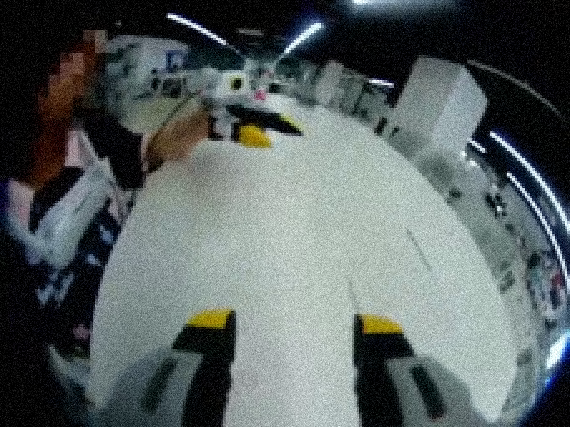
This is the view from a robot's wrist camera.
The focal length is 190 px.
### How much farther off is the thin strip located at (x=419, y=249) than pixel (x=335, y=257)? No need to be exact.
9 cm

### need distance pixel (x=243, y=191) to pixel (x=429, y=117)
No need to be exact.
291 cm

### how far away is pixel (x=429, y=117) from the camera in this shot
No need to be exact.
178 cm

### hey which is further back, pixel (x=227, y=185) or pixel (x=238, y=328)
pixel (x=227, y=185)

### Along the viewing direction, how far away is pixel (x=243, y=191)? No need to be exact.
31 cm

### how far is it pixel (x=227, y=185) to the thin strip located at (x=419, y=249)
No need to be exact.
43 cm

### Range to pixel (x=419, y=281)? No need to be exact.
29 cm

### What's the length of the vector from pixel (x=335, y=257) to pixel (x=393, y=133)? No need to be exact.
317 cm

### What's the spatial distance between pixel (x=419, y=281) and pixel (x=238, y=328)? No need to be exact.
33 cm

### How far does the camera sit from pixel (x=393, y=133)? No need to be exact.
251 cm

